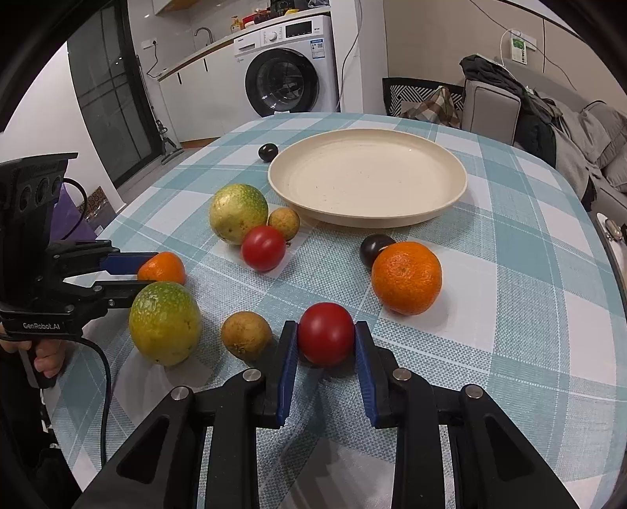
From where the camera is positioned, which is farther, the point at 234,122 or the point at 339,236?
the point at 234,122

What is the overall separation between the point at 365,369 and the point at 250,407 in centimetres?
4.4

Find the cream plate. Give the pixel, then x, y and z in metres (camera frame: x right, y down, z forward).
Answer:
[369, 219], at (0.038, -0.024, 0.162)

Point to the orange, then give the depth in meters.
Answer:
[166, 266], 0.156 meters

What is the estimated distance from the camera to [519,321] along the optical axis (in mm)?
113

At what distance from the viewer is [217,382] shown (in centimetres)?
12.0

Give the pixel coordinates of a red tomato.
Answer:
[326, 341]

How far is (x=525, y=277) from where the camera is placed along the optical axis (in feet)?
0.44

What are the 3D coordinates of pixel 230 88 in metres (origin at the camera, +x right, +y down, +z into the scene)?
(-0.591, -1.175, 1.329)

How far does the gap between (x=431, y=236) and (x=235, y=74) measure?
170.1cm

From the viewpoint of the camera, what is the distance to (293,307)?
0.15m

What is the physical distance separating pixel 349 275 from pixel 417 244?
0.173 ft

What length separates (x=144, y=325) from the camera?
0.10 meters

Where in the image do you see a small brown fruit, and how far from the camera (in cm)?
(246, 335), 11.4 cm

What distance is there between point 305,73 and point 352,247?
1.24 metres

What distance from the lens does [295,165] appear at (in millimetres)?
269

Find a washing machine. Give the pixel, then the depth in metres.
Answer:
(288, 83), 1.179 metres

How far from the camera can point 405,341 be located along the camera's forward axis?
123 millimetres

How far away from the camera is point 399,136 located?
0.900 ft

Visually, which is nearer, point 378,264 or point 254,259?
point 378,264

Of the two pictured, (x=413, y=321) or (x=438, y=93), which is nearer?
(x=413, y=321)

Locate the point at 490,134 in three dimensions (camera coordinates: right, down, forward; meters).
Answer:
(0.670, -0.482, 0.656)
